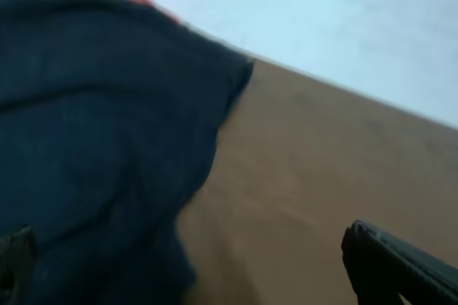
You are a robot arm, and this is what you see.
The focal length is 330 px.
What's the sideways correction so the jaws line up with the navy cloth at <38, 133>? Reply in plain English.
The lateral move that lines the hand up with the navy cloth at <38, 133> is 10.6 centimeters left.
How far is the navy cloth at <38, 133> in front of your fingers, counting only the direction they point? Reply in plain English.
In the gripper's forward direction, the gap from the tips to the navy cloth at <38, 133> measures 13.0 centimeters.
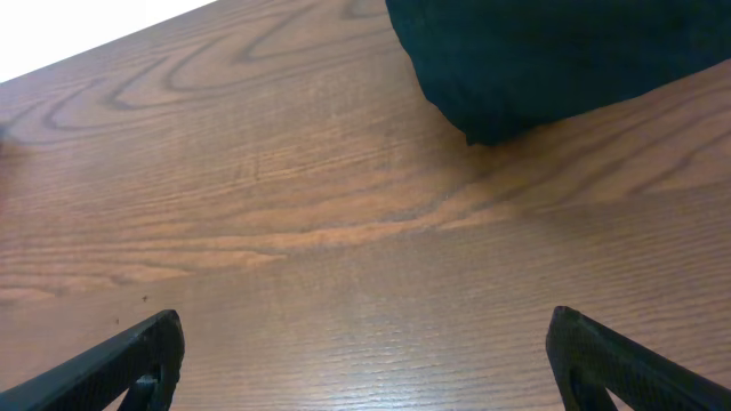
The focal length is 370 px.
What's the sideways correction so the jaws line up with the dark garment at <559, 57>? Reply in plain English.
The lateral move that lines the hand up with the dark garment is 14.9 centimeters right.
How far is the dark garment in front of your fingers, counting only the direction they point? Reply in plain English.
In the gripper's forward direction, the gap from the tips to the dark garment measures 23.2 centimeters.
